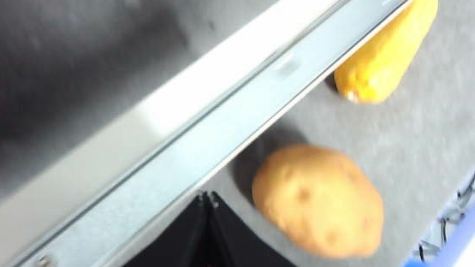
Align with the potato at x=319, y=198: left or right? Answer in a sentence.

To bring the tool in line with the potato at x=319, y=198, nudge it right.

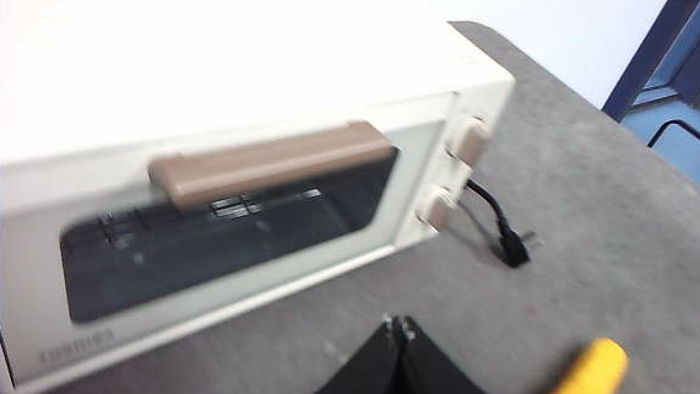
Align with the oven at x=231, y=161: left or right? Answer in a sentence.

To bring the tool in line with the oven at x=231, y=161, nudge it left.

